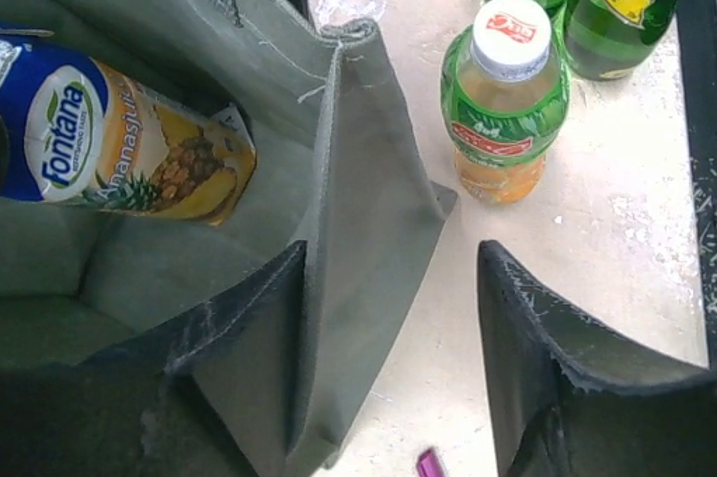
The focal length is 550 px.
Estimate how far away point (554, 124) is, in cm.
24.4
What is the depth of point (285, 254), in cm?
13.3
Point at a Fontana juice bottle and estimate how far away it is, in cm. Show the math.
Pixel: (111, 152)
Edges: (89, 206), (118, 71)
Size in the image = √((118 − 89)² + (206 − 71)²) = 138 px
True size ≈ 7.2 cm
Depth = focal length × true size / size in the image = 550 × 7.2 / 138 = 28.7 cm
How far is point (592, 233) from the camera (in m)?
0.40
